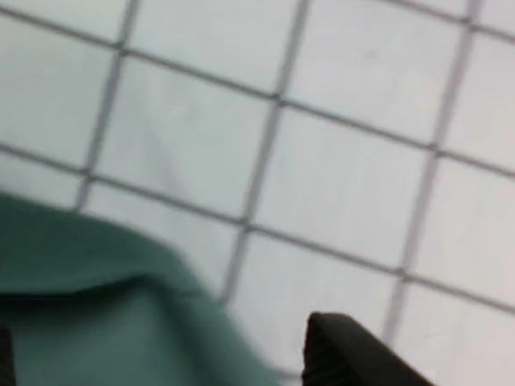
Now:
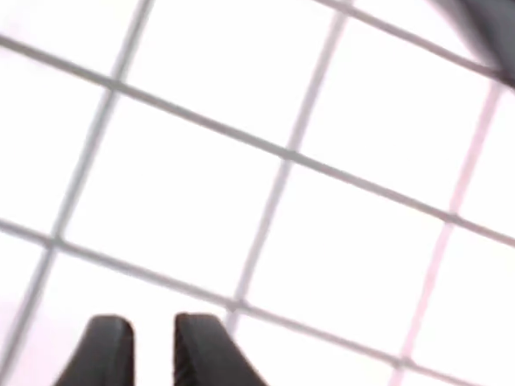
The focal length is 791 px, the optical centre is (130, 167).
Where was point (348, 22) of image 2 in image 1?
out of view
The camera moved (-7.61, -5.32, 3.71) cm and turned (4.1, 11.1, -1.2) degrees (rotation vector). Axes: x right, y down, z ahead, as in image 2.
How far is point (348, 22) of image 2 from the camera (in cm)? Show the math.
Match in image 1: out of view, so can't triangulate
Depth by eye ≈ 22.0 cm
